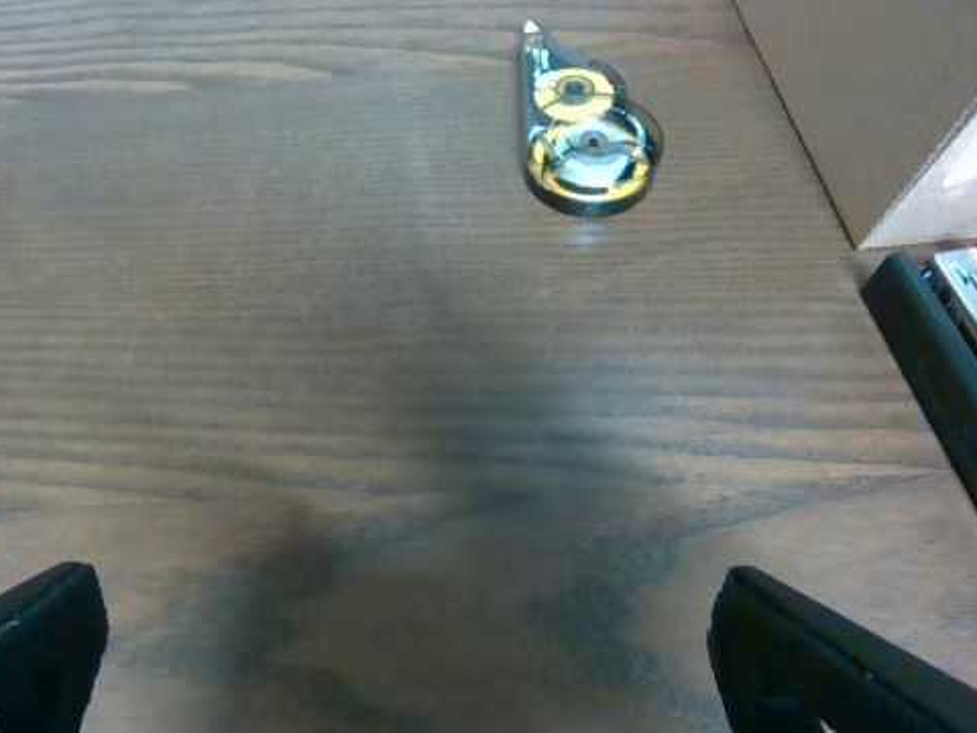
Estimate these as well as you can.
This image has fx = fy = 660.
Depth-wise, along the approach, the box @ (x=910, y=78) lies in front of the fingers by 13.5 cm.
To bring the tool in line with the box, nudge it right.
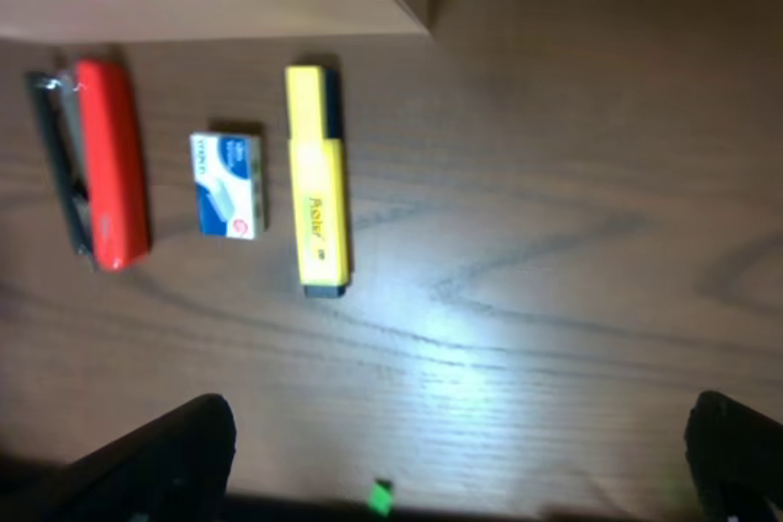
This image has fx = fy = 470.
Depth-wise, along the approach, the box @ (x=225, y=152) lies in front of the fingers by 15.7 cm.
To bring the tool in line with the box, nudge it left.
